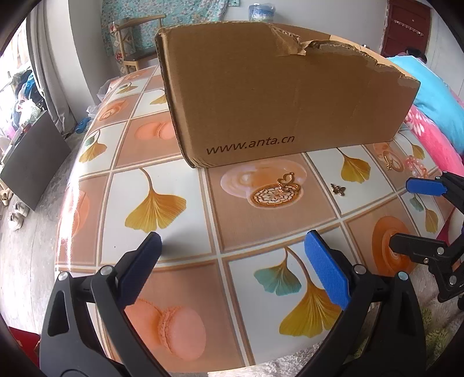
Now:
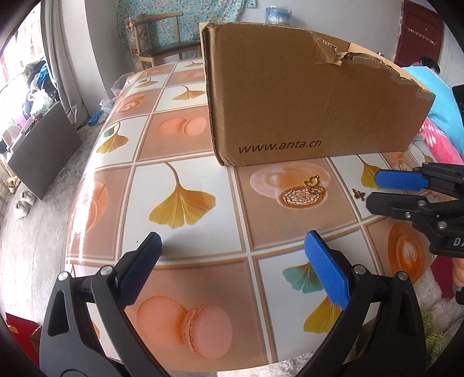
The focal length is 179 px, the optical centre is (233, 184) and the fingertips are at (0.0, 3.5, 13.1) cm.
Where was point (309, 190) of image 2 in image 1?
[282, 188]
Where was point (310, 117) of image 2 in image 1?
[278, 112]
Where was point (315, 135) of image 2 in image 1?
[286, 131]
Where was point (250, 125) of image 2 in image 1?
[215, 126]
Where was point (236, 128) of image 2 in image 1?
[201, 130]
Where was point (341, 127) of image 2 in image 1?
[315, 120]
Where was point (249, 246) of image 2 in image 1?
[219, 249]
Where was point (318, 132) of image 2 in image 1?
[290, 128]
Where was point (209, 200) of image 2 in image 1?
[180, 203]
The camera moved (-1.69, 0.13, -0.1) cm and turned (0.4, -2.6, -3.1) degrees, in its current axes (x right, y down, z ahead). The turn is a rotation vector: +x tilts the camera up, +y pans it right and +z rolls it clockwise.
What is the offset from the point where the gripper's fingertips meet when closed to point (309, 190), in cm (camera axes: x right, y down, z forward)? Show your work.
Same point in image 1: (282, 188)
Lens distortion: too large to triangulate
Estimated depth ≈ 13.9 cm
Right of the camera ≈ 6.3 cm
Down from the camera ≈ 0.5 cm
Offset = (right, down, depth) - fingertips = (6.3, 0.5, 13.9) - (0.0, 3.5, 13.1) = (6.3, -3.0, 0.8) cm
Would the fingertips close on that exact spot? no
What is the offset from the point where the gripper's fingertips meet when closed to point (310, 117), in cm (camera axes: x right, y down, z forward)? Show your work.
Same point in image 1: (278, 112)
Lens distortion: too large to triangulate
Estimated depth ≈ 11.8 cm
Right of the camera ≈ 5.8 cm
Down from the camera ≈ -5.1 cm
Offset = (right, down, depth) - fingertips = (5.8, -5.1, 11.8) - (0.0, 3.5, 13.1) = (5.8, -8.6, -1.3) cm
Would the fingertips close on that exact spot? no
